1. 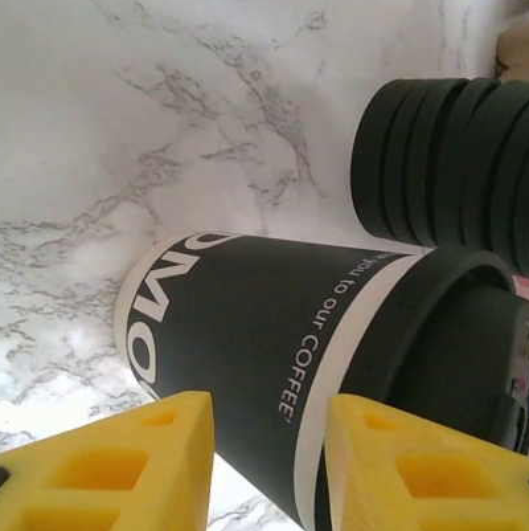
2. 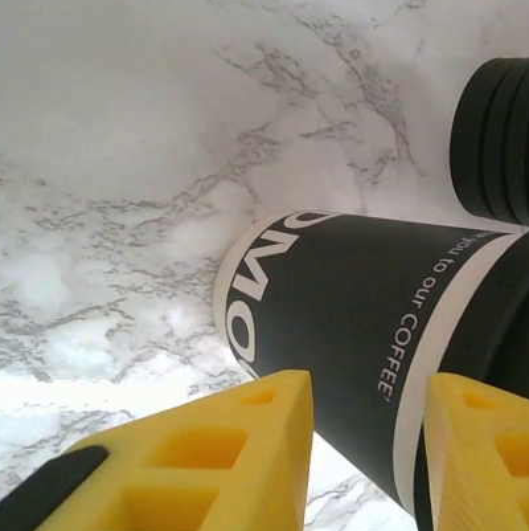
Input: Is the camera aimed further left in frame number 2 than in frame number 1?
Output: yes
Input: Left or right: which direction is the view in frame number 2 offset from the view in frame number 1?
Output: left
